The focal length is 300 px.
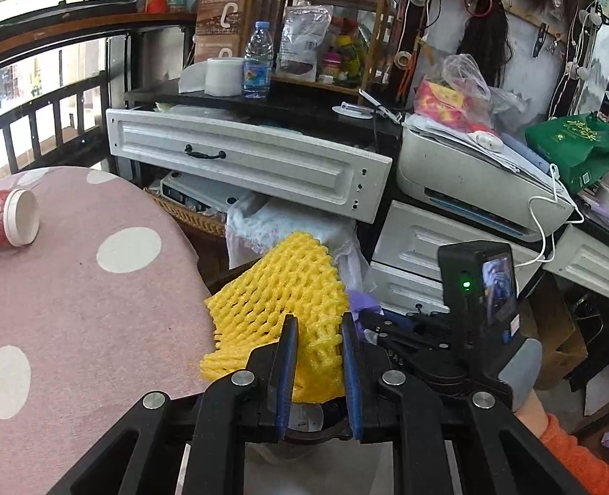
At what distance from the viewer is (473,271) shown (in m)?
0.156

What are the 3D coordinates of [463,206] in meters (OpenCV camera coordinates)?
(0.334, -0.087, 0.550)

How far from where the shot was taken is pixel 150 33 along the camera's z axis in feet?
3.034

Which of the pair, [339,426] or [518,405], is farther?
[339,426]

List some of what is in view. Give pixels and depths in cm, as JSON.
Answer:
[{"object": "pink polka-dot desk", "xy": [79, 310], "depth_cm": 19.1}]

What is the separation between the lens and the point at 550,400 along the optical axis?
798 mm

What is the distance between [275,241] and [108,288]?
1.708ft

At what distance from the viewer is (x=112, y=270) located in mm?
231

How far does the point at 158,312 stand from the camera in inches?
8.18

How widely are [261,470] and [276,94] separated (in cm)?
100.7

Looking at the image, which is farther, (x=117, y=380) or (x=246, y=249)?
(x=246, y=249)

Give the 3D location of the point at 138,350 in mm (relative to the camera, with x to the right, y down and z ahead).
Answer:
(-121, 74, 179)

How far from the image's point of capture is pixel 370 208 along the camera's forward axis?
22.65 inches

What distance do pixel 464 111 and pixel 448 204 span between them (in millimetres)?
206

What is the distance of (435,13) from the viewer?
579mm

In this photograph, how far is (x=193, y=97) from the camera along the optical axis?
2.032ft

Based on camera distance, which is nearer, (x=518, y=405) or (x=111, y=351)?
(x=518, y=405)

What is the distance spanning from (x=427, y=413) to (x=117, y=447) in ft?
0.255
